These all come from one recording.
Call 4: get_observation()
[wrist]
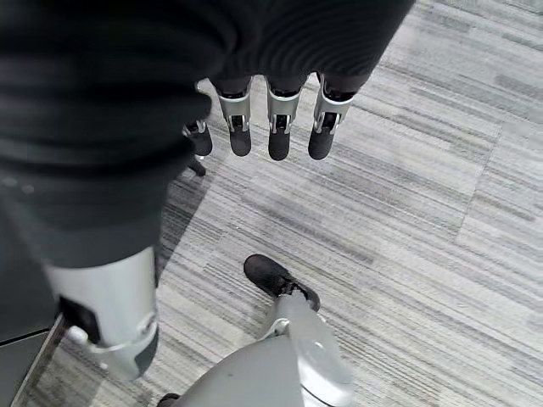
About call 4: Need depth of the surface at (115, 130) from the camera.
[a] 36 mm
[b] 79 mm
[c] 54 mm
c

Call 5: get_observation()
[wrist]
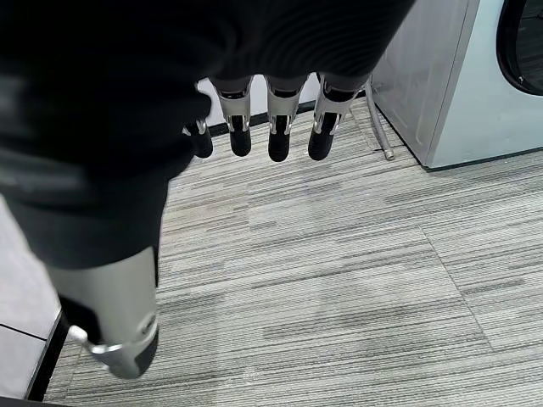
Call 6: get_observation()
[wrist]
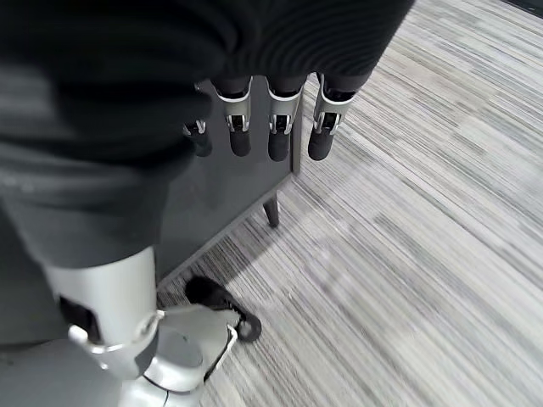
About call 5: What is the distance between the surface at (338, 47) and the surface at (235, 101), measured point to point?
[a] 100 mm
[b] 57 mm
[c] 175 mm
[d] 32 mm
a

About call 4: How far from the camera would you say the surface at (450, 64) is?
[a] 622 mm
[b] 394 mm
a

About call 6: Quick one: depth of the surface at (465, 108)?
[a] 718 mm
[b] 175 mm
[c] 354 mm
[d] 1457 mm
a

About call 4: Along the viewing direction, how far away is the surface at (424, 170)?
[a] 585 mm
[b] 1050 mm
a

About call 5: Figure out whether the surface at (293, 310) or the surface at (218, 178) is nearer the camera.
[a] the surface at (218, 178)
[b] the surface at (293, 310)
b

